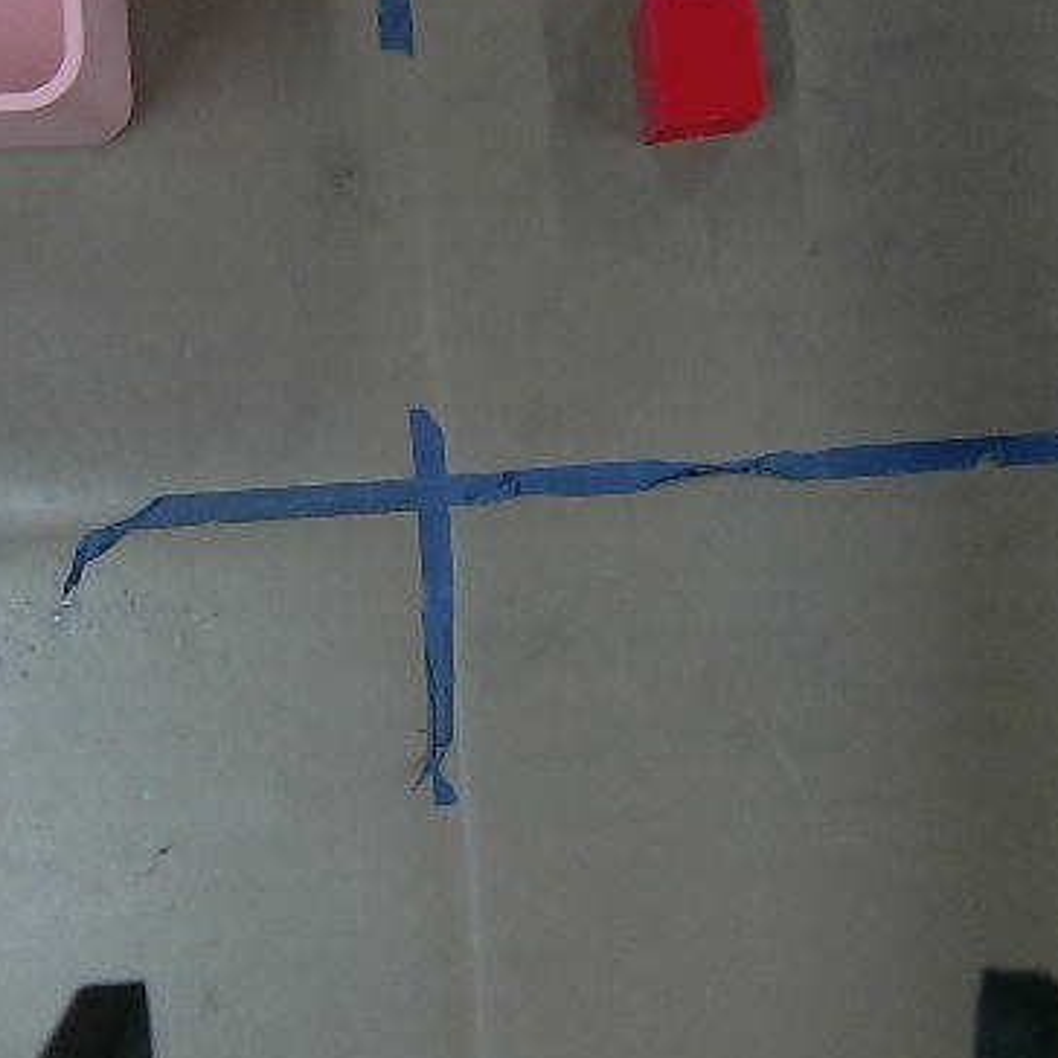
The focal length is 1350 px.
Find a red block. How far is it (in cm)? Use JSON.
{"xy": [699, 24], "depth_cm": 38.2}
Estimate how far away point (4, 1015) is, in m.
0.44
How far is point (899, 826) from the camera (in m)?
0.44
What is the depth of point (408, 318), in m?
0.42
